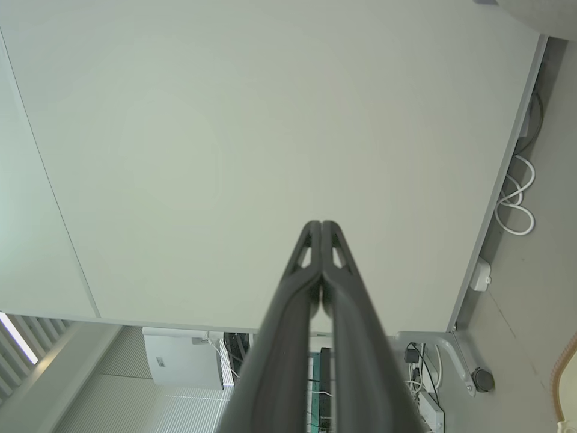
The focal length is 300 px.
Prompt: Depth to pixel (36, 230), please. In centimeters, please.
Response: 90

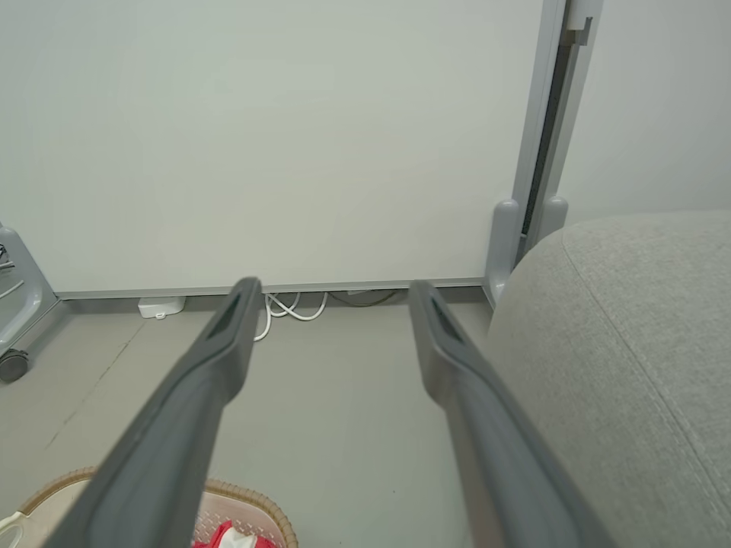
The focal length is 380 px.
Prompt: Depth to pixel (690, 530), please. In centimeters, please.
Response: 17

